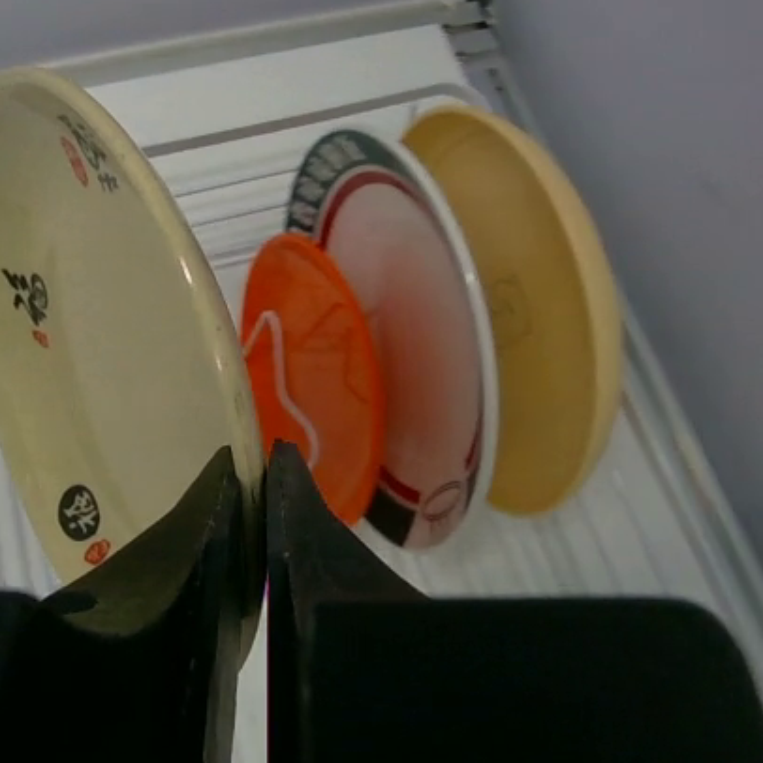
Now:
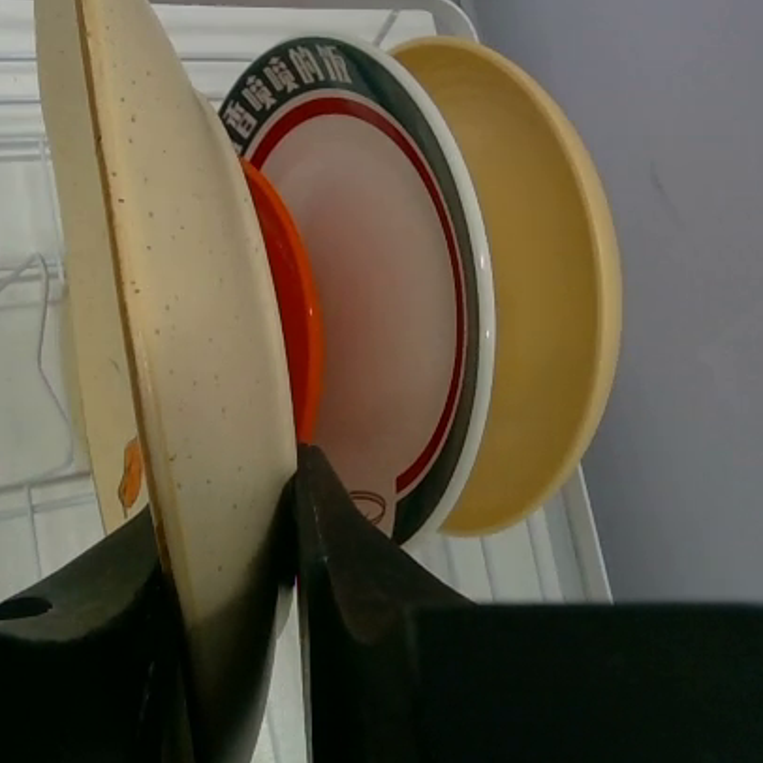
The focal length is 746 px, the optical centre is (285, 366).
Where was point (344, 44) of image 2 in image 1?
[352, 131]
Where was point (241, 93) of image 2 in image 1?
[298, 191]
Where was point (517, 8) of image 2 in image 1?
[555, 73]
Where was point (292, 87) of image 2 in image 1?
[331, 175]
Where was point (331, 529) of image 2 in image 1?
on the gripper
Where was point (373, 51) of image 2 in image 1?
[370, 132]
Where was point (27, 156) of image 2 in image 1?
hidden
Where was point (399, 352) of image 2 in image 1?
[443, 360]
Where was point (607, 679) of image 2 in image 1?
on the gripper
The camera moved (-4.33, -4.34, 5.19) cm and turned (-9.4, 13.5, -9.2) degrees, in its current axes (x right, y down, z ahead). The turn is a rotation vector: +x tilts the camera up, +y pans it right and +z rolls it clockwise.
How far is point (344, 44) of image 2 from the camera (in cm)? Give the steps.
In image 1: (352, 131)
Lens distortion: small
Corrected for the turn = (352, 131) rotated by (9.4, -13.5, 9.2) degrees = (224, -12)
Parallax in x = 224 - 344 = -120 px
Pixels from centre = 224 - 285 = -61 px
Depth = (focal length · move right - pixels from centre · move ahead) / parallax = (746 · (-4.33) - (-61) · 5.19) / (-120) = (-3230.18 - (-316.59)) / (-120) = -2913.59 / (-120) = 24.3 cm
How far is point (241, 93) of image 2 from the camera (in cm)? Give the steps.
In image 1: (298, 191)
Lens distortion: small
Corrected for the turn = (298, 191) rotated by (9.4, -13.5, 9.2) degrees = (157, 40)
Parallax in x = 157 - 241 = -84 px
Pixels from centre = 157 - 285 = -128 px
Depth = (focal length · move right - pixels from centre · move ahead) / parallax = (746 · (-4.33) - (-128) · 5.19) / (-84) = (-3230.18 - (-664.32)) / (-84) = -2565.86 / (-84) = 30.5 cm
